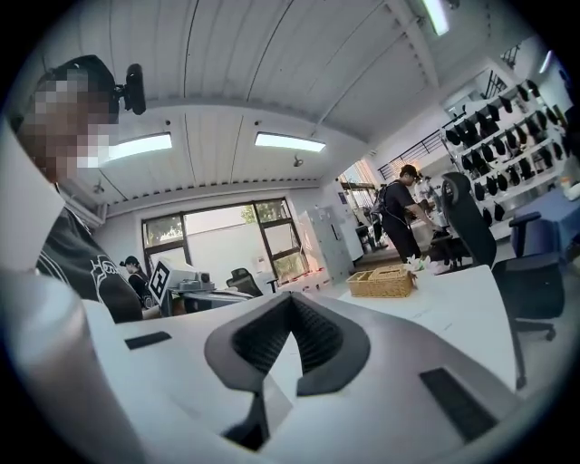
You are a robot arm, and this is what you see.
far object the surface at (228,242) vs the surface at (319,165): The surface at (319,165).
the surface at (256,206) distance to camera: 11.6 ft.
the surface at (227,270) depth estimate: 8.9 ft.
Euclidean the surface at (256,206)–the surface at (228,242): 3.9 ft.
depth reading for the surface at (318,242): 10.2 ft.
